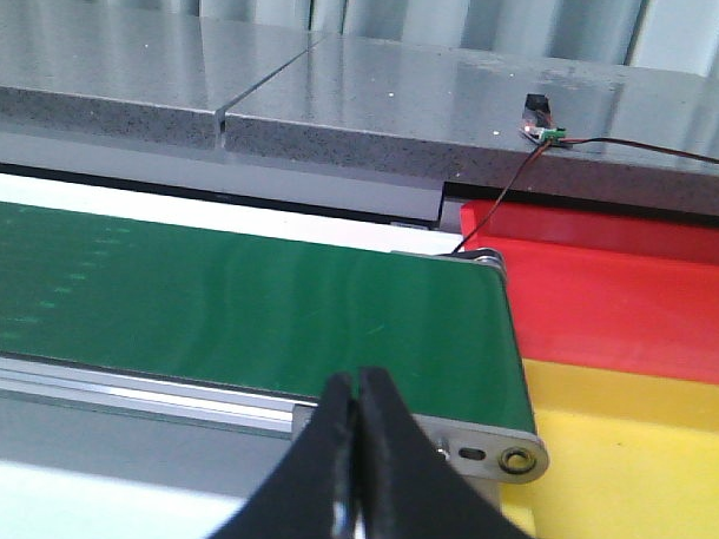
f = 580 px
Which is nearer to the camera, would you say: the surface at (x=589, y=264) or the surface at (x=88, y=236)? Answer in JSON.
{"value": "surface at (x=88, y=236)"}
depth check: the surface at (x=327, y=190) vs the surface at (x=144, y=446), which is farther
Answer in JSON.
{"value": "surface at (x=327, y=190)"}
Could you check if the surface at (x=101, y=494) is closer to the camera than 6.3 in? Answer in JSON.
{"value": false}
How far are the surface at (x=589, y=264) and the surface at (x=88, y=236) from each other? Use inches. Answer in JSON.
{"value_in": 16.9}
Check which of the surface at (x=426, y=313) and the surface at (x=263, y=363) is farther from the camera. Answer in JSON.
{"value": "surface at (x=426, y=313)"}
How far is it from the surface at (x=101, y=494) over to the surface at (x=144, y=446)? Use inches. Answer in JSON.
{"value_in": 1.3}
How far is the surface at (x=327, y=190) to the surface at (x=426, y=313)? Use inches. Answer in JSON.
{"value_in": 11.3}
